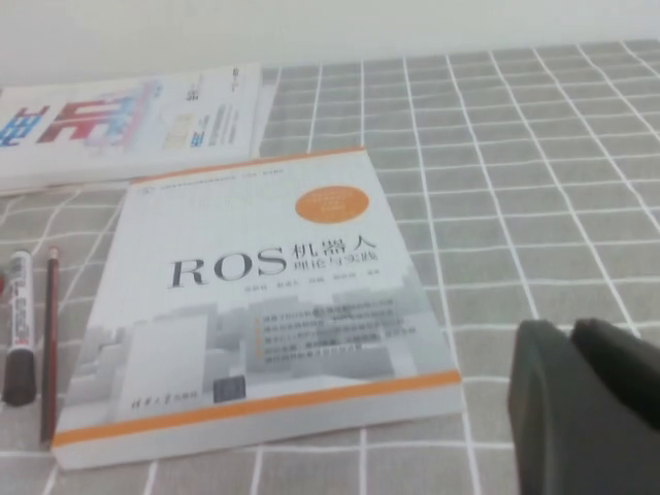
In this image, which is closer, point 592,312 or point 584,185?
point 592,312

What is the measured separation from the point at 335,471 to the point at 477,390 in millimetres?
84

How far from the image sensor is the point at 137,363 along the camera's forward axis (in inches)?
12.49

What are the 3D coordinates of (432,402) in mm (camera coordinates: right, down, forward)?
(52, 70, 294)

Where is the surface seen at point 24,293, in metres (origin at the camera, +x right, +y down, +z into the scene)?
(-0.187, 0.024, 0.394)

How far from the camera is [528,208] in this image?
1.468 feet

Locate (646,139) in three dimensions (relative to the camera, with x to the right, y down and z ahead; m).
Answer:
(0.270, -0.096, 0.523)

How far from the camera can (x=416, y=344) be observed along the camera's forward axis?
1.017ft

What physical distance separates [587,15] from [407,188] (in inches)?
15.66

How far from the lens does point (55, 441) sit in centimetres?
28.1

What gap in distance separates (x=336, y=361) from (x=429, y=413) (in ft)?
0.165

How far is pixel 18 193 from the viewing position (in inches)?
21.00

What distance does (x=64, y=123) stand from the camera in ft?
2.022

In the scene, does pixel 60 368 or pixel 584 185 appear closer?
pixel 60 368

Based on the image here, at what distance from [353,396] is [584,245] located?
0.209 meters

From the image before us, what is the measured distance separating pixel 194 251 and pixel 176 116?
10.24 inches

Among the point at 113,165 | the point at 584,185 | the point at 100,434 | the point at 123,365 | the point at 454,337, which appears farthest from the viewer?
the point at 113,165

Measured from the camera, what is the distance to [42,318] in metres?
0.390

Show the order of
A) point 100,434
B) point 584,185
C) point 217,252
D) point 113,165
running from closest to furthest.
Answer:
1. point 100,434
2. point 217,252
3. point 584,185
4. point 113,165

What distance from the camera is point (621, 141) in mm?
523

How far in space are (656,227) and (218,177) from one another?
311mm

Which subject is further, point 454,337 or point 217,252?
point 217,252

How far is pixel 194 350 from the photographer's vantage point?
321 mm
